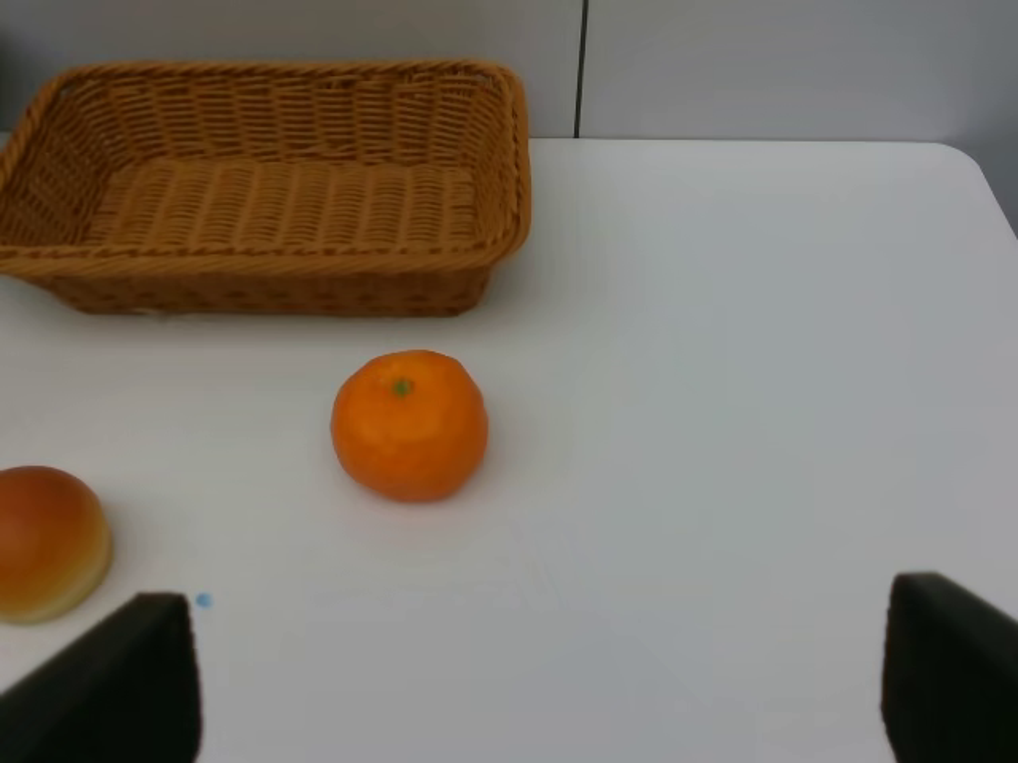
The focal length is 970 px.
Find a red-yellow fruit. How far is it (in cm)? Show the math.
Location: (48, 542)
Opposite edges: (56, 469), (56, 617)
Apparent size = 617 - 469 = 148 px
Real size ~ 6.1 cm
Distance from the camera = focal length * real size / apparent size = 970 * 6.1 / 148 = 40.0 cm
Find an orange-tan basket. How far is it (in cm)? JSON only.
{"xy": [263, 183], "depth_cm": 60.9}
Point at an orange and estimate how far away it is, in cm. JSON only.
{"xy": [409, 426], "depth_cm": 42.9}
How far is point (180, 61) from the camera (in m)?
0.61
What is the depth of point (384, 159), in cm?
62.3
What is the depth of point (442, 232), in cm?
58.1
